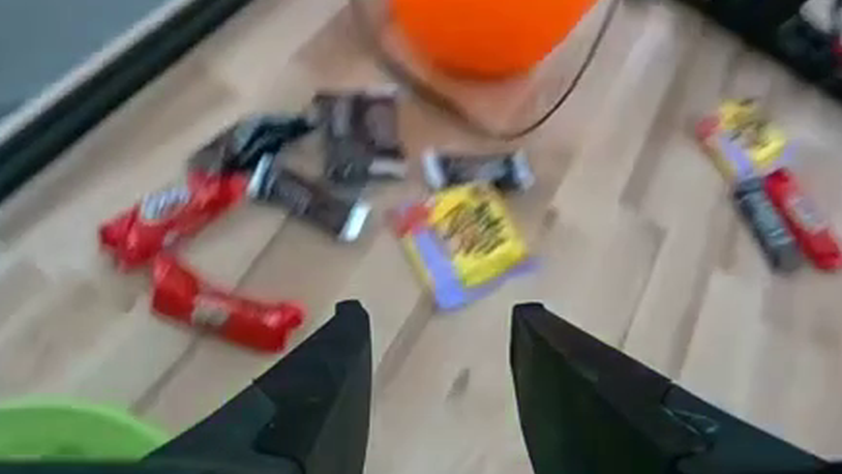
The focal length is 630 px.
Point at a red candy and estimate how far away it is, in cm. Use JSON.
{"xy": [821, 246], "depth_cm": 50.2}
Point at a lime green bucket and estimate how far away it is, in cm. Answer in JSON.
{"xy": [22, 428], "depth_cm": 22.2}
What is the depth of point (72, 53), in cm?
143.0
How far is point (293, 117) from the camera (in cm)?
41.8
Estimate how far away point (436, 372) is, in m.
0.377
